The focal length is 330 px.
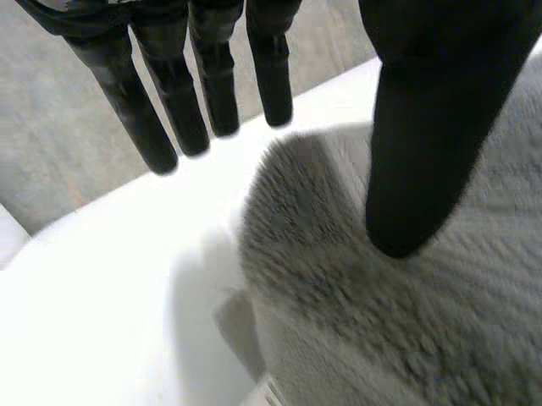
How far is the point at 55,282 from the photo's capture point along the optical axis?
0.957 feet

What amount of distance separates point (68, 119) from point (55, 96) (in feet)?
0.112

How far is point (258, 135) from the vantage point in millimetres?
442

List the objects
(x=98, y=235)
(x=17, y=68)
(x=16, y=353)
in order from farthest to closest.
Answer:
(x=17, y=68), (x=98, y=235), (x=16, y=353)

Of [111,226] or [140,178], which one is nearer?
[111,226]

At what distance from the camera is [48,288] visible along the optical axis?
11.30 inches

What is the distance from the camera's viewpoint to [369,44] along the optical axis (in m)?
0.568

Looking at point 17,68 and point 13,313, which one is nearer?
point 13,313

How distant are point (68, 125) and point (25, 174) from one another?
0.316 feet

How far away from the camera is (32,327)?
0.235m

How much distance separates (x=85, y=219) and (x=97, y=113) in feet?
0.523

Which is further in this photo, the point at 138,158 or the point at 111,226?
the point at 138,158

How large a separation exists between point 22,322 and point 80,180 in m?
0.303

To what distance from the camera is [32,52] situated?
1.439 ft

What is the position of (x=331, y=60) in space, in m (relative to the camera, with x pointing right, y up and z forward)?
(0.101, 0.245, 0.558)

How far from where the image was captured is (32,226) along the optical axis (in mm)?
499

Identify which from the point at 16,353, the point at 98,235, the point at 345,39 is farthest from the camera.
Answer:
the point at 345,39

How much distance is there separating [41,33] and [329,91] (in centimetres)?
39.8

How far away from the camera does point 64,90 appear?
46.3 cm

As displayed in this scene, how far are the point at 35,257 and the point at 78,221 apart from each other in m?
0.078

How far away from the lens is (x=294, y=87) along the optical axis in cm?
55.4

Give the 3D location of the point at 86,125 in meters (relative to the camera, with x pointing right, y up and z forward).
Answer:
(-0.272, 0.118, 0.485)

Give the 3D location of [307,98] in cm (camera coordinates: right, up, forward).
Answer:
(5.6, 16.7, 51.5)
